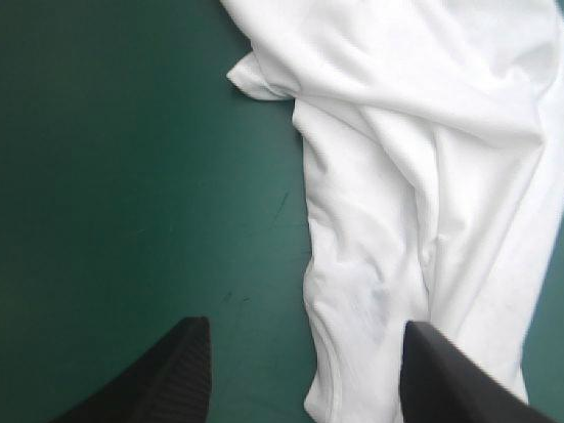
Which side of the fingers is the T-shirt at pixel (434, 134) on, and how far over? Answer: 0.095 m to the right
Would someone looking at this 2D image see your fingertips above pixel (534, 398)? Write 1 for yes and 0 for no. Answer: 1
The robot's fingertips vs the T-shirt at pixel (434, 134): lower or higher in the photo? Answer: lower
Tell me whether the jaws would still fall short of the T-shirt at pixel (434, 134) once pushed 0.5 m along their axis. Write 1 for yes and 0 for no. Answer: 0
